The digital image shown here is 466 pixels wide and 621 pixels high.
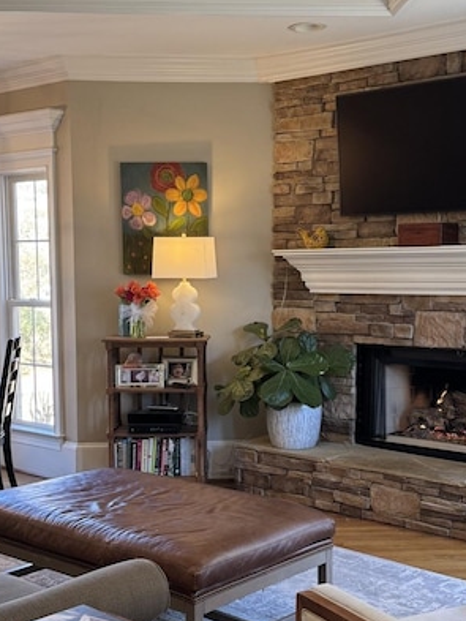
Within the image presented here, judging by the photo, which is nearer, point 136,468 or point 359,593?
point 359,593

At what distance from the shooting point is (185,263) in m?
5.16

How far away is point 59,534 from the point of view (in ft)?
10.2

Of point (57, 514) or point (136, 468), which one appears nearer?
point (57, 514)

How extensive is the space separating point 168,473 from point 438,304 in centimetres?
187

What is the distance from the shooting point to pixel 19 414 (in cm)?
617

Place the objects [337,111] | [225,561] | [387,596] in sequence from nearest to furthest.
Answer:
1. [225,561]
2. [387,596]
3. [337,111]

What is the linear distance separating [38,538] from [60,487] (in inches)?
18.1

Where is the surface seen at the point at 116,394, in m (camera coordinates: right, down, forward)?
(-0.71, 0.51, 5.28)

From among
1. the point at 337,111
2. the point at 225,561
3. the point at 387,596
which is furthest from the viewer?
the point at 337,111

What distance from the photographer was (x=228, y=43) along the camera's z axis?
5061 millimetres

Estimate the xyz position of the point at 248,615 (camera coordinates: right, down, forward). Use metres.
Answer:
(0.06, 1.23, 3.46)

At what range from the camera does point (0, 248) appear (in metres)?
6.07

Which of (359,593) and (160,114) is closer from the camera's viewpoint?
(359,593)

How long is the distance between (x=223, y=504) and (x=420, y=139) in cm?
247

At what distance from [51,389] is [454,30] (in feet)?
11.0

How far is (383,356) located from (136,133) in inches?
81.1

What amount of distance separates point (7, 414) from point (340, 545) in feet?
6.71

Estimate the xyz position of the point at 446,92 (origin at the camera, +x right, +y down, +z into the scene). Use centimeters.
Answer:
(113, -115, 472)

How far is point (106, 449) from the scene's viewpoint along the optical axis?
221 inches

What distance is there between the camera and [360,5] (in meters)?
4.41

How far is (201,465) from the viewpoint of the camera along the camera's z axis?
5.19m

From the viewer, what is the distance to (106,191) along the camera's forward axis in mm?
5552
